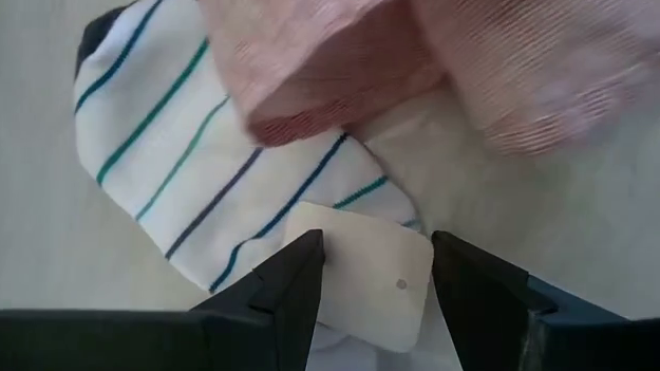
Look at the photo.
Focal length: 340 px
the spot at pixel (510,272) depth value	7.2 cm
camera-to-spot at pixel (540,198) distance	10.7 cm
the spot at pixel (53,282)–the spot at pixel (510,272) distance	17.5 cm
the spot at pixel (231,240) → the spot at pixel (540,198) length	10.4 cm
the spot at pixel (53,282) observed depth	14.6 cm
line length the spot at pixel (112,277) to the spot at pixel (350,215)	10.4 cm
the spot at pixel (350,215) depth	10.9 cm
